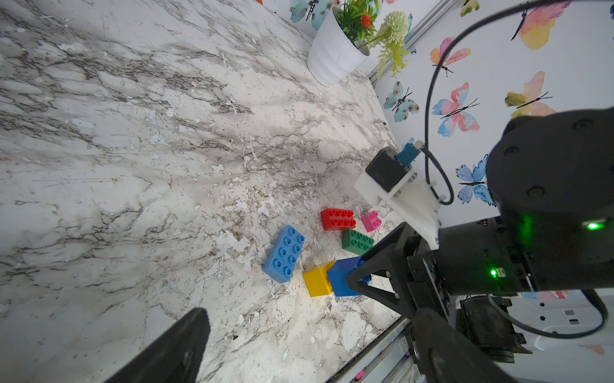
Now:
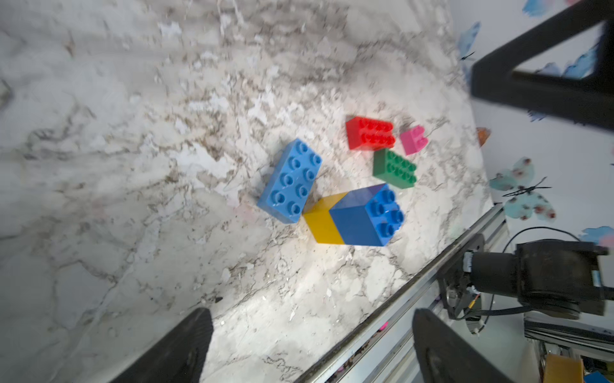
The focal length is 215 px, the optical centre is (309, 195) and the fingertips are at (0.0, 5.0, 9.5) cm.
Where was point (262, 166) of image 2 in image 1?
[265, 243]
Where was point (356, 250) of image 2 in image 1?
[332, 305]
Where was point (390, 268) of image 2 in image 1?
[362, 322]
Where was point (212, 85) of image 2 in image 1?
[238, 195]
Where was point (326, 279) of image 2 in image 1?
[310, 328]
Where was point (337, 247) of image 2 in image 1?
[318, 302]
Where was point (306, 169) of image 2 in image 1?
[294, 244]
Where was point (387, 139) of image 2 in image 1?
[350, 222]
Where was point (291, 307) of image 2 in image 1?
[284, 348]
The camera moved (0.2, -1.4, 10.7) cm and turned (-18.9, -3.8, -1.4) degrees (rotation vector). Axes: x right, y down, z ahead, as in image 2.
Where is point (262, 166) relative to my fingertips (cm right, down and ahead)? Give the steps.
Same point in image 1: (265, 243)
Lens distortion: small
Without the rotation = (265, 243) rotated by (18.9, 3.8, 1.4) degrees = (280, 170)
Parallax in x = 280 − 262 = 18 px
Pixels from centre = 280 − 309 = -29 px
Depth = (focal length × move right − pixels from centre × move ahead) / parallax = (215 × 0.2 − (-29) × 10.7) / 18 = (43 − (-310.3)) / 18 = 353.3 / 18 = 19.6 cm
Right of the camera = (x − centre x) × depth / focal length = (262 − 309) × 19.6 / 215 = -4.3 cm
Down from the camera = (y − centre y) × depth / focal length = (166 − 195) × 19.6 / 215 = -2.6 cm
Offset = (right, down, depth) − fingertips = (-4.3, -2.6, 19.6) − (0.0, 5.0, 9.5) = (-4.3, -7.6, 10.1) cm
Between the fingers? no
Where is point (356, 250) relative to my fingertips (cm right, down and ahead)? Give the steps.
Same point in image 1: (332, 305)
Lens distortion: small, but non-square pixels can throw off triangulation
Depth ≈ 23.9 cm
Right of the camera ≈ 5.2 cm
Down from the camera ≈ 5.7 cm
Offset = (right, down, depth) − fingertips = (5.2, 5.7, 23.9) − (0.0, 5.0, 9.5) = (5.2, 0.7, 14.4) cm
Between the fingers? no
